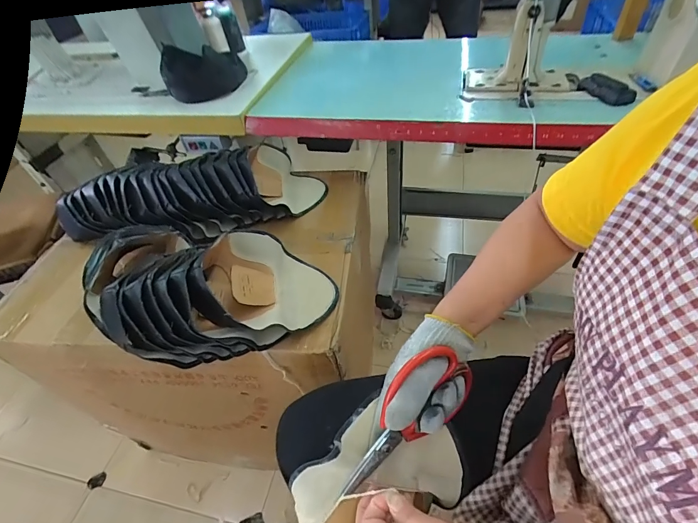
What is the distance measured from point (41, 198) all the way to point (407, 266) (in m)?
1.329

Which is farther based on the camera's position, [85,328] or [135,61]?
[135,61]

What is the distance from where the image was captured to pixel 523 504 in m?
0.342

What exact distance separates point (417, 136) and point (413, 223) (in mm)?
771

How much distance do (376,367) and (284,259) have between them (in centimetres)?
69.9

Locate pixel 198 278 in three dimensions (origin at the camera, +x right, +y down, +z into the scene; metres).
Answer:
(-0.208, 0.024, 0.493)

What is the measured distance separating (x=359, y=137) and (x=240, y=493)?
949 millimetres

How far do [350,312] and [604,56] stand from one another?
983 mm

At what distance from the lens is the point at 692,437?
191 mm

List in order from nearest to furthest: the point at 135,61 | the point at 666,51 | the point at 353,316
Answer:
the point at 666,51 < the point at 135,61 < the point at 353,316

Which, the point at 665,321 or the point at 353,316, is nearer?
the point at 665,321

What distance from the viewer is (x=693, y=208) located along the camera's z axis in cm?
20.3

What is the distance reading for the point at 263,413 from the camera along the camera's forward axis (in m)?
0.685

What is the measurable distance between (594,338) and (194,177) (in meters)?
0.687

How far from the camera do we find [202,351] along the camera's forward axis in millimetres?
497

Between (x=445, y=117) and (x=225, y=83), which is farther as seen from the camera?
(x=225, y=83)

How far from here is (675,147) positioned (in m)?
0.211

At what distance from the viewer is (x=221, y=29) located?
95.9 cm

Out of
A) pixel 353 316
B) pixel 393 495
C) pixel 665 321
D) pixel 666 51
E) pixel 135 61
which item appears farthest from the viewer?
pixel 353 316

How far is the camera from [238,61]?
0.948m

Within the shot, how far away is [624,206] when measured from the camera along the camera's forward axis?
235mm

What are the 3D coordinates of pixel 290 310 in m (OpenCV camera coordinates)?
(-0.090, 0.075, 0.549)

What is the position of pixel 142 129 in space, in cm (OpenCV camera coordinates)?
(-49.6, -31.8, 86.1)
